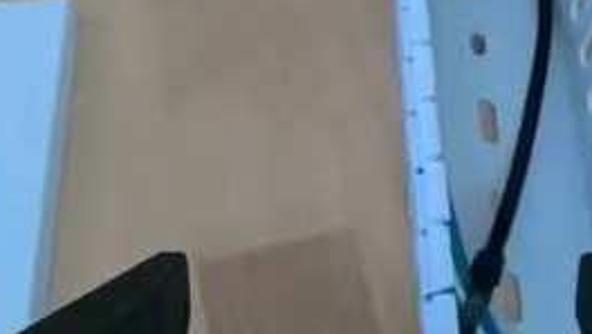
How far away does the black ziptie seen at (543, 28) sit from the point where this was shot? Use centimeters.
21.4 centimeters

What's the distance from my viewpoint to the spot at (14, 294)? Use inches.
7.5 inches

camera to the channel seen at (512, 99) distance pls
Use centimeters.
20.6 centimeters

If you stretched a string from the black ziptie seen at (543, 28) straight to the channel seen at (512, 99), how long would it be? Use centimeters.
2.6 centimeters

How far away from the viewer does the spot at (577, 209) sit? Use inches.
7.6 inches

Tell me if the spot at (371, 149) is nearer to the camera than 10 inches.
yes

